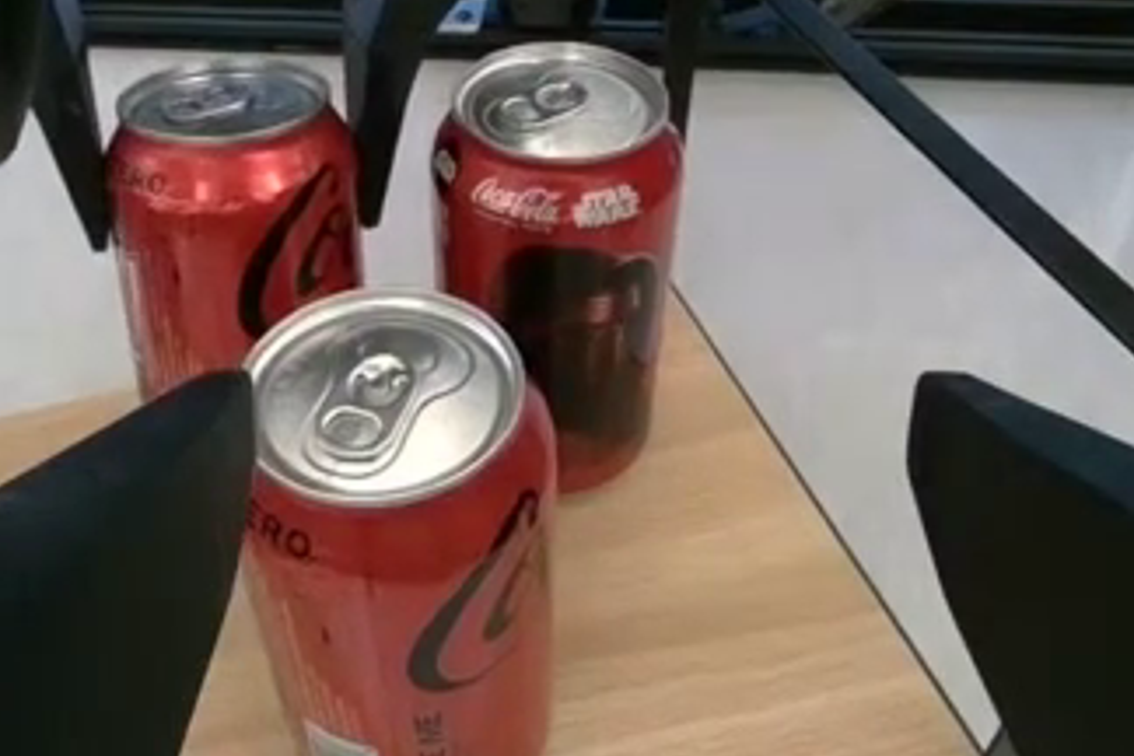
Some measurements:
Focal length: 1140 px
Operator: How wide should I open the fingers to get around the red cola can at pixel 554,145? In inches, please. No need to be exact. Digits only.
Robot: 2
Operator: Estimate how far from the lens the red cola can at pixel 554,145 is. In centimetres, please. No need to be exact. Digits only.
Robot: 27
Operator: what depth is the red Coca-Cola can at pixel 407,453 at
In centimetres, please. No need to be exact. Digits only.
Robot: 20
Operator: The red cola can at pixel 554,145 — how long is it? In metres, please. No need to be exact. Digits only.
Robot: 0.11
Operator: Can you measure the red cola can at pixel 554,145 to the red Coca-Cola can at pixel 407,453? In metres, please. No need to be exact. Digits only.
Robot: 0.10
